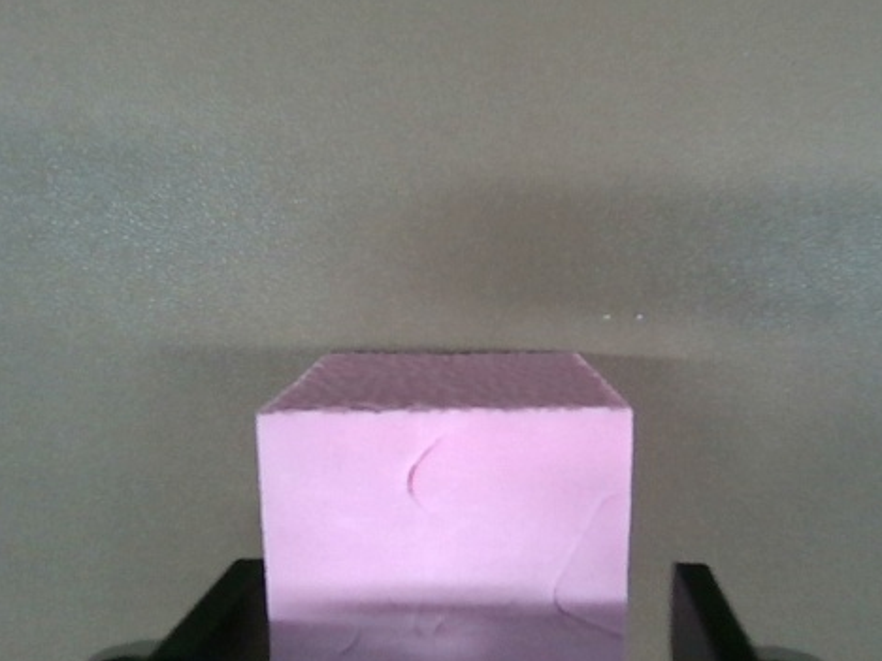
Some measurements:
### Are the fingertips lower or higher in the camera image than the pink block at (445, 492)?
lower

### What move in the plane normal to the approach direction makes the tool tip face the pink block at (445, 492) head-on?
1 mm to the left, 40 mm up

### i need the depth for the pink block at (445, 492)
119 mm

